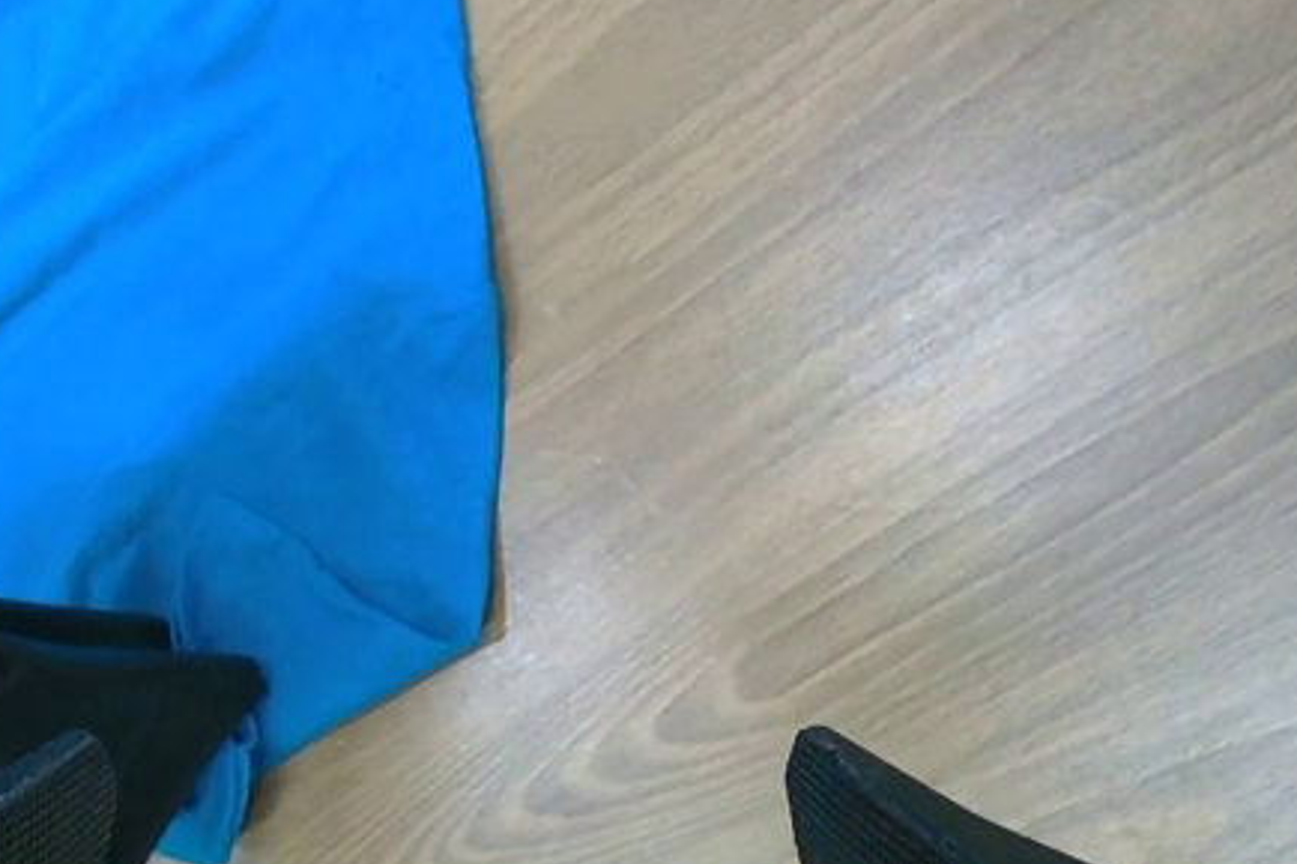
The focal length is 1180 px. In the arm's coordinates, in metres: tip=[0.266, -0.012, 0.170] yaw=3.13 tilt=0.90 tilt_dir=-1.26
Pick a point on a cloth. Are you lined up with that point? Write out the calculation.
Cloth: pixel (79, 180)
Spot straight below the gripper: (699, 661)
Offset right in the image ≈ -0.181 m
Offset up in the image ≈ 0.139 m
Image right, in the arm's axes = (cos(yaw), sin(yaw)) = (cos(3.13), sin(3.13)) = (-1.000, 0.012)
Image up, in the arm's axes = (-sin(yaw), cos(yaw)) = (-0.012, -1.000)
Move = offset right × image right + offset up × image up = -0.181 × (-1.000, 0.012) + 0.139 × (-0.012, -1.000) = (0.179, -0.141) m
New position = tip + move = (0.266, -0.012) + (0.179, -0.141) = (0.445, -0.153) m
Distance to move = √(0.179² + (-0.141)²) = 0.228 m
Lined up (within 0.02 m)? 0.228 ≥ 0.02, so no
